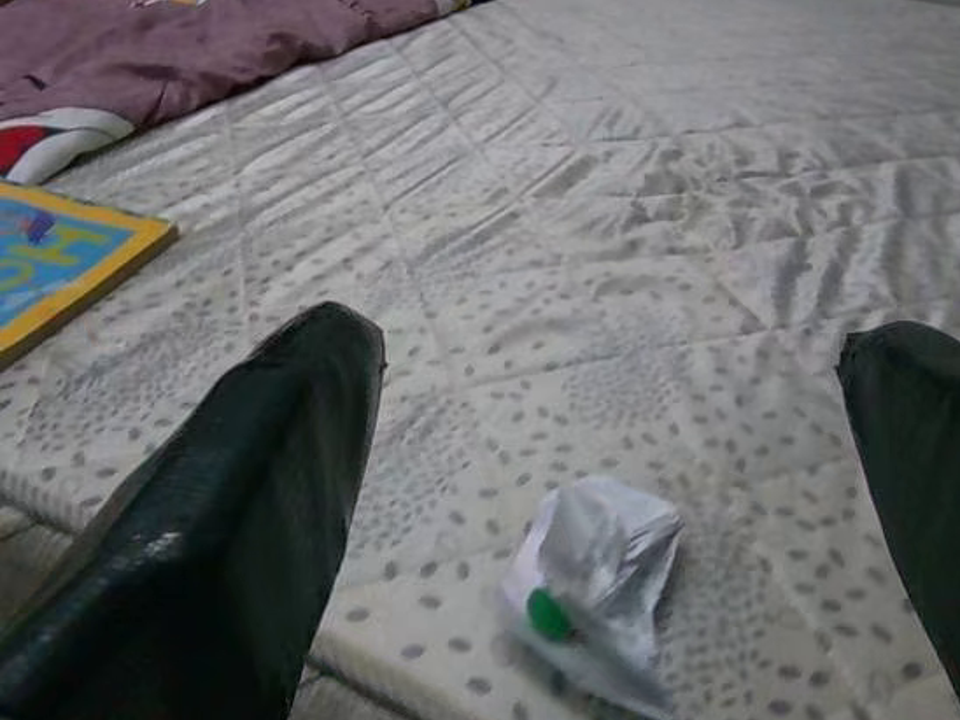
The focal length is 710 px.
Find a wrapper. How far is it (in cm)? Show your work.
Pixel: (596, 575)
Edges: (572, 683), (652, 495)
Span in pixels = √((652 - 572)² + (683 - 495)²) = 204 px
Real span ≈ 7.9 cm
Depth = focal length · real span / span in pixels = 710 · 7.9 / 204 = 27.5 cm
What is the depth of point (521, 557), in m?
0.294
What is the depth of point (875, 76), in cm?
83.8
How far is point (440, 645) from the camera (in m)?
0.265
